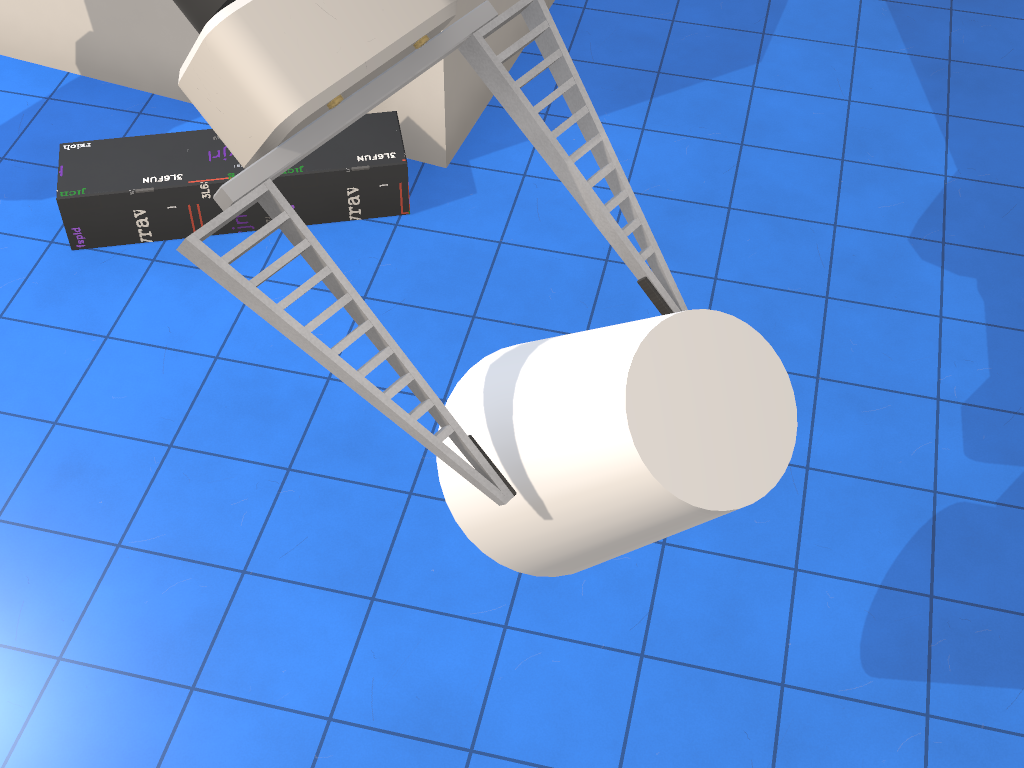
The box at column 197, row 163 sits 73 cm from the camera.
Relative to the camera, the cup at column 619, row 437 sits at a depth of 36 cm.
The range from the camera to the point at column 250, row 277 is 73 cm.
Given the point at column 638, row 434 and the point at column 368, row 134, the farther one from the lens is the point at column 368, row 134.
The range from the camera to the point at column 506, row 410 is 41 cm.
